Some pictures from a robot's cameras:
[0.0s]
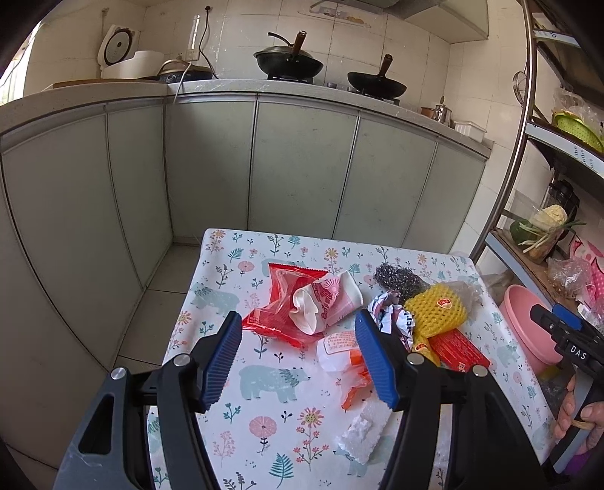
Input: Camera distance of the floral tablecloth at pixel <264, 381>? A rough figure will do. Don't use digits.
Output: One hundred ninety-two millimetres
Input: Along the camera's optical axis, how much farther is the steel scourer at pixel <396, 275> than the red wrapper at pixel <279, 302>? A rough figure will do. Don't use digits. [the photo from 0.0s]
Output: Fifty-two millimetres
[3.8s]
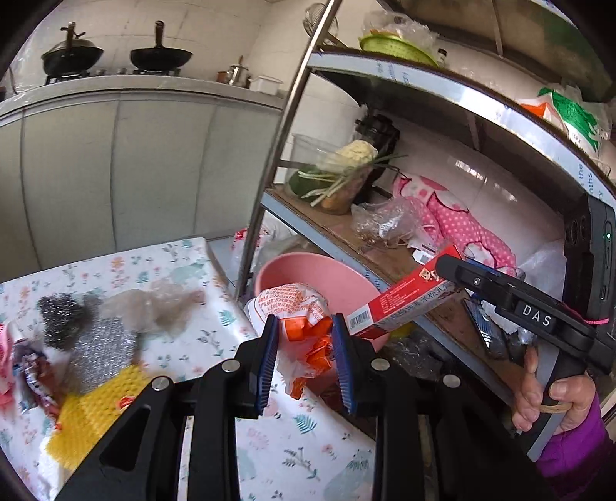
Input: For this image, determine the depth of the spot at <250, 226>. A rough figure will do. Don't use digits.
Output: Six hundred seventy-nine millimetres
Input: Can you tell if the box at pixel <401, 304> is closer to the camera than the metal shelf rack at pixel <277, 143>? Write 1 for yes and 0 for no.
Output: 1
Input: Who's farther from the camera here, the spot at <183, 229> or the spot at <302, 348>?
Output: The spot at <183, 229>
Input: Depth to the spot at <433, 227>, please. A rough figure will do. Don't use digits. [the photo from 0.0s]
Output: One thousand one hundred fourteen millimetres
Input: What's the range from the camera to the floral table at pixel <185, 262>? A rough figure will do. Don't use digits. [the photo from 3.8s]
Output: Three hundred twenty-seven millimetres
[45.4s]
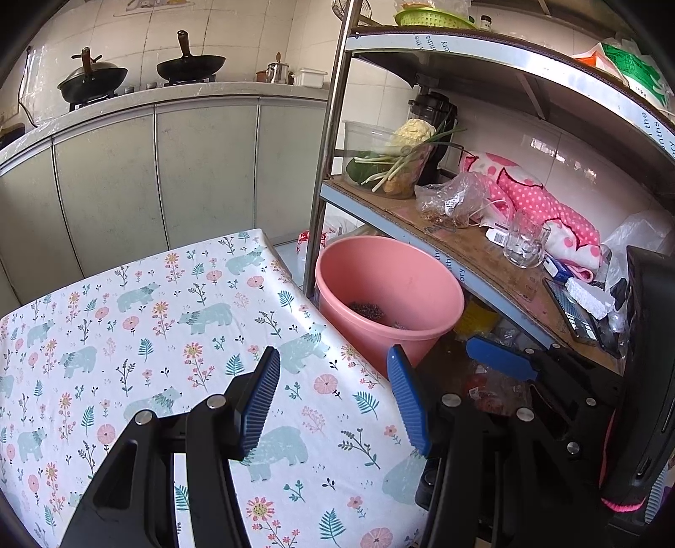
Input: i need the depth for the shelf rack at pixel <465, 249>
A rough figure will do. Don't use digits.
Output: Four hundred fourteen millimetres
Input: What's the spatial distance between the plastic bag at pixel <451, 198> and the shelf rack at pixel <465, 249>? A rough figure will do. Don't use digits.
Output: Ninety-eight millimetres
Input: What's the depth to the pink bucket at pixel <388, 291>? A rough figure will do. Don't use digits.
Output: Five hundred six millimetres
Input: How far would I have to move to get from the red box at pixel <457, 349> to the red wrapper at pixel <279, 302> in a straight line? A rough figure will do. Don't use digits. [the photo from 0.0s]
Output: Two hundred twelve millimetres
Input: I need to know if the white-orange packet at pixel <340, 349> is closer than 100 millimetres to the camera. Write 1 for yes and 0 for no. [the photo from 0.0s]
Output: 0
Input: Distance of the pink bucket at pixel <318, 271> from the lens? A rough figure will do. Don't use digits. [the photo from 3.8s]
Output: Four hundred sixty-three millimetres
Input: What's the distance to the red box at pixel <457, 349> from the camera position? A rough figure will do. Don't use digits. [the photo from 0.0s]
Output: Two hundred seven millimetres
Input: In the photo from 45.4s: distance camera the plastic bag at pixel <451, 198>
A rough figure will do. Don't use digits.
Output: Four hundred twenty-seven millimetres
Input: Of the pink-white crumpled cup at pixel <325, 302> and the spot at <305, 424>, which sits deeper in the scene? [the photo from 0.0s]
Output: The pink-white crumpled cup at pixel <325, 302>
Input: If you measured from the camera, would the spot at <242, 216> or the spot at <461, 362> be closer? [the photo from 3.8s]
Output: The spot at <461, 362>
